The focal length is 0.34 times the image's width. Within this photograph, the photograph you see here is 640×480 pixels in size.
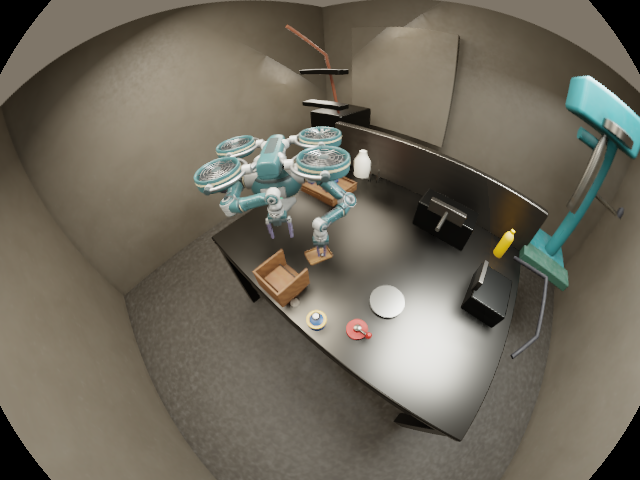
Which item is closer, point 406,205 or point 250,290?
point 406,205

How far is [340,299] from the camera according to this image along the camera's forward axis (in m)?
1.064

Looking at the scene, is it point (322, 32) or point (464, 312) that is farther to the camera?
point (322, 32)

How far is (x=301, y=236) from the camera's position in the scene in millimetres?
1375

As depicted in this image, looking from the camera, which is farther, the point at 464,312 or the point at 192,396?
the point at 192,396

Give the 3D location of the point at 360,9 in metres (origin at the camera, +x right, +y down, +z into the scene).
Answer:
(0.534, -3.041, 1.659)

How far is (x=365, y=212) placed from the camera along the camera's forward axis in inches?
59.31

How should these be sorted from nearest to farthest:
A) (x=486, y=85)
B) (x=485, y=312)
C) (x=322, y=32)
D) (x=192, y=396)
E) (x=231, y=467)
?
(x=485, y=312) < (x=231, y=467) < (x=192, y=396) < (x=486, y=85) < (x=322, y=32)

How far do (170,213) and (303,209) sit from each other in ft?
5.862

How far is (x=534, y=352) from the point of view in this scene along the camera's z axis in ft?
4.127

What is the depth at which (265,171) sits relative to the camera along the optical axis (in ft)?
2.993

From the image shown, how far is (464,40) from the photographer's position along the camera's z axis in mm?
1242

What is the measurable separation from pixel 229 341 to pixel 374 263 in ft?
4.815

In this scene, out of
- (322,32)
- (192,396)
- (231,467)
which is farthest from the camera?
(322,32)

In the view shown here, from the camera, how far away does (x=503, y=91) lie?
1.329m

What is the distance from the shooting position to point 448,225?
118.9 centimetres

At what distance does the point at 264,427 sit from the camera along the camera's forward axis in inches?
47.10

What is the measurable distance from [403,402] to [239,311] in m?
1.668

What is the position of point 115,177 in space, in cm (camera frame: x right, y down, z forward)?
(-207.4, -63.4, 144.0)

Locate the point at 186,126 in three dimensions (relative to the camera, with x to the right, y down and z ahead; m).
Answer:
(-1.443, -1.227, 1.814)

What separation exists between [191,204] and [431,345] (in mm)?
2765

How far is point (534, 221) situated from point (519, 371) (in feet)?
4.949

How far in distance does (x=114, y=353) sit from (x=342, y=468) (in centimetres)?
206.8
